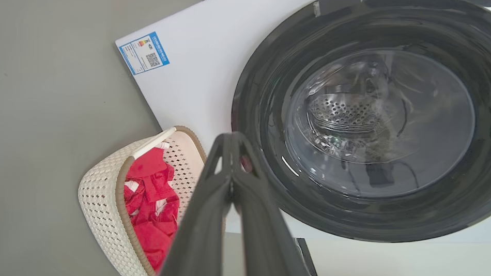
To set a sponge in the opposite half of the image from the washing machine at (376,60), should the robot put it in the right or left half?
Left
Of right or left, which half of the picture lacks the washing machine at (376,60)?
Left
Which half of the photo should I crop off to remove the laundry basket at (103,181), left or right?
Left
